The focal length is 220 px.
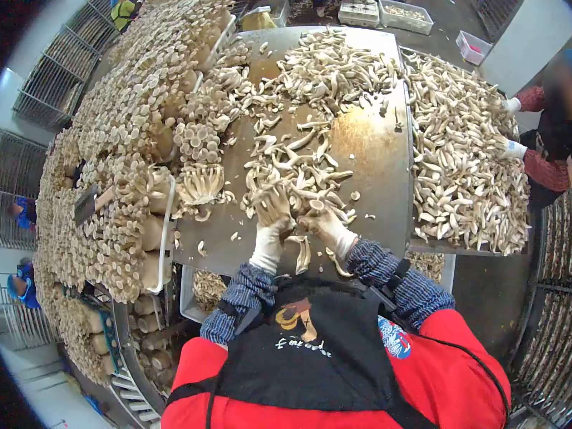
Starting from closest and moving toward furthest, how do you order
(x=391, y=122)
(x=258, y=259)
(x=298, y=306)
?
(x=298, y=306)
(x=258, y=259)
(x=391, y=122)

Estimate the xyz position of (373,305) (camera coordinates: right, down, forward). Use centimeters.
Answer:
(15.3, 16.2, 34.3)

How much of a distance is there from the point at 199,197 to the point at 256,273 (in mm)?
361

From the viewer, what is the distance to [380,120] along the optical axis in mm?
678

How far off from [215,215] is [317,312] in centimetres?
52.1

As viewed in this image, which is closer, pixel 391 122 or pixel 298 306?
pixel 298 306

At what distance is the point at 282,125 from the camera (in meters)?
0.74

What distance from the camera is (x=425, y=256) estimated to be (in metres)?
1.15

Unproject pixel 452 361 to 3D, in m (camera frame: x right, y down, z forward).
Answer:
(0.198, 0.182, 0.161)

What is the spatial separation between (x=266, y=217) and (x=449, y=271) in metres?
1.29

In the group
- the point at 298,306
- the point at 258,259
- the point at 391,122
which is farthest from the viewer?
the point at 391,122

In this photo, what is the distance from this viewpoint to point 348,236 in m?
0.43

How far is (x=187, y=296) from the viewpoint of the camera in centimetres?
145.1

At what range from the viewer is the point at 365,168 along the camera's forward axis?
66.8 cm

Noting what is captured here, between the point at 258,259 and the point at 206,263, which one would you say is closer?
the point at 258,259

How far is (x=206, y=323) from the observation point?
39.8 centimetres

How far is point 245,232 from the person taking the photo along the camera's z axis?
0.73 metres

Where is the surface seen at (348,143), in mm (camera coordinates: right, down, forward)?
(210, -241, 694)

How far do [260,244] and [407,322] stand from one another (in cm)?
34.7

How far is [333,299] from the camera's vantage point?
0.39 m

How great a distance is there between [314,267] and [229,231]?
312 mm

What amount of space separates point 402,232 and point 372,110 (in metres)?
0.45
